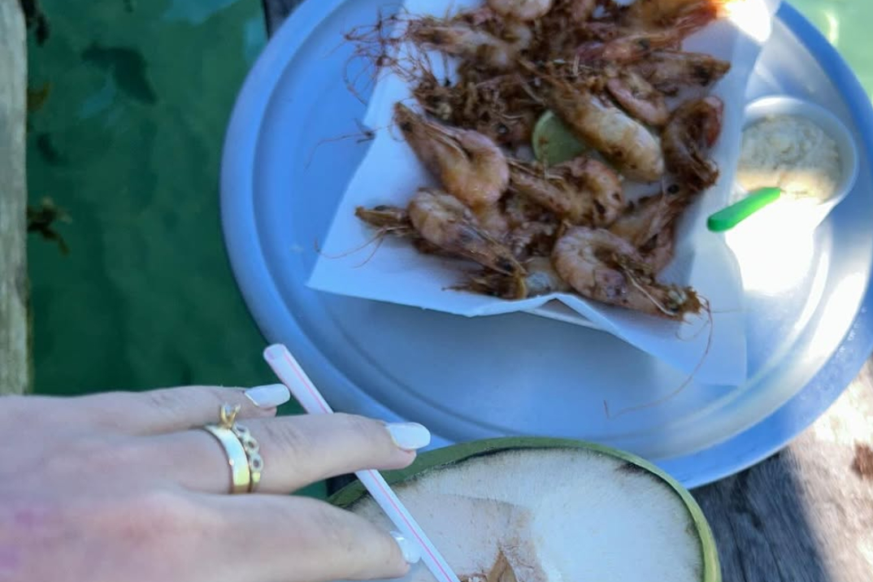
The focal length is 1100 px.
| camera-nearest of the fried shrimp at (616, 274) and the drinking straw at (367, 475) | drinking straw |
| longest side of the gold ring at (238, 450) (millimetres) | 23 |
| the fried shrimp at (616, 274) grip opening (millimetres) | 25 |
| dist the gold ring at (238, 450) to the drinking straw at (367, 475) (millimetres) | 47 |
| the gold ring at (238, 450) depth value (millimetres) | 279 |
